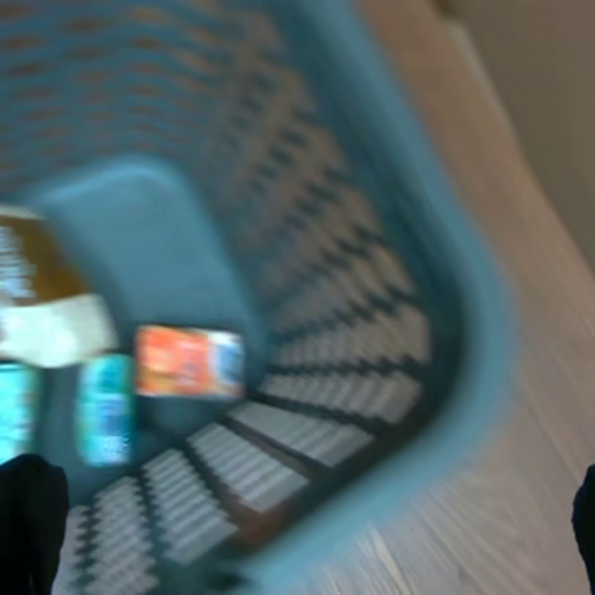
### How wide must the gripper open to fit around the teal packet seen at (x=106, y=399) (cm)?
3.6 cm

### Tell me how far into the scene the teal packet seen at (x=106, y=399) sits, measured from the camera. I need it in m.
0.364 m

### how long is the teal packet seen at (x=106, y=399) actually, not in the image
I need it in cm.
7.3 cm

